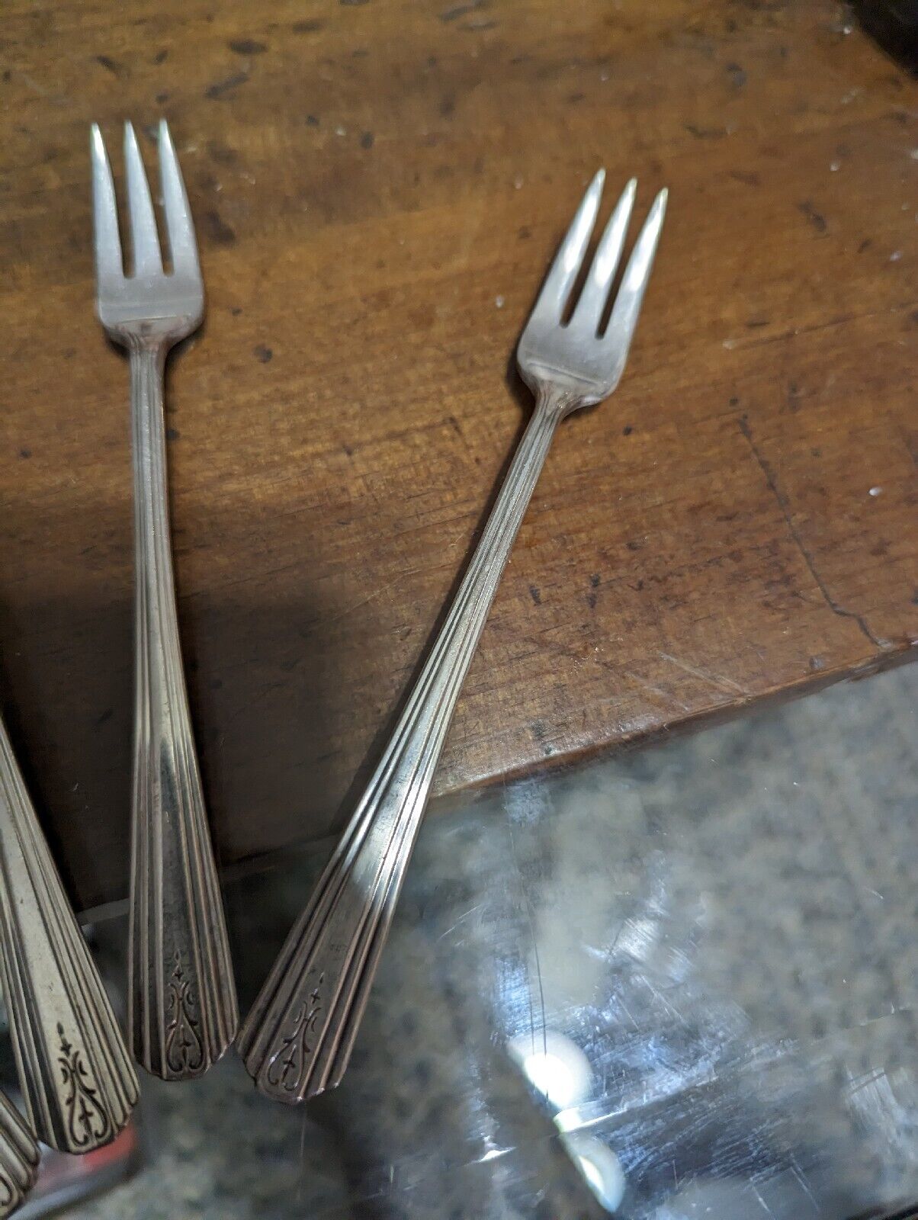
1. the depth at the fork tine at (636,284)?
7.4 in
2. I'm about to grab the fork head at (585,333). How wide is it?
0.6 in
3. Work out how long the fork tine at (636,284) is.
1.2 in
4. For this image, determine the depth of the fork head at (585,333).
7.2 in
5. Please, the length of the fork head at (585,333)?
1.5 in
